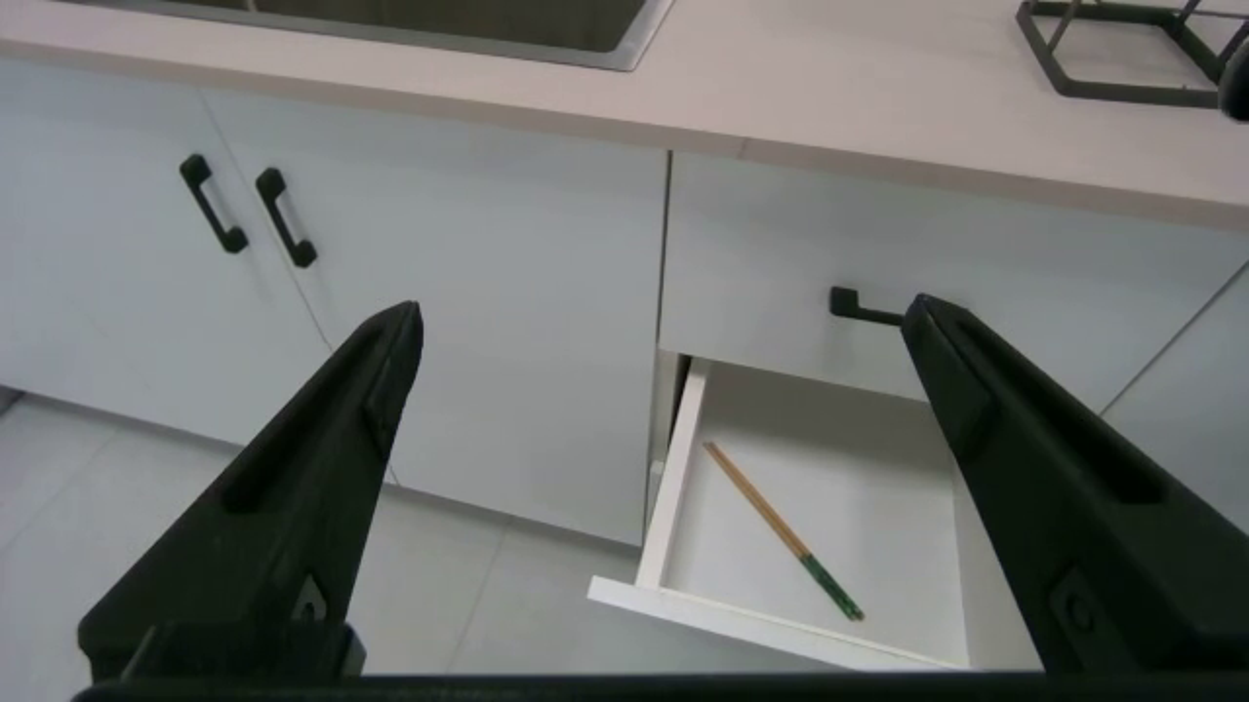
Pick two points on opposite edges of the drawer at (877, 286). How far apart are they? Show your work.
Actual size ~ 36.8 cm
Opposite edges: (666, 256), (1178, 330)
Apparent size = sqrt((1178 - 666)**2 + (330 - 256)**2) = 517 px
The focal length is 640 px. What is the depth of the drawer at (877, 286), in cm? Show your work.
Distance from the camera = focal length * actual size / apparent size = 640 * 36.8 / 517 = 45.6 cm
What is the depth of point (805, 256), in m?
0.47
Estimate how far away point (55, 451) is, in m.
1.16
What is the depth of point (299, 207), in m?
0.59
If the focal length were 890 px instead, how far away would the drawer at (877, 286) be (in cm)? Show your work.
Distance from the camera = focal length * actual size / apparent size = 890 * 36.8 / 517 = 63.4 cm
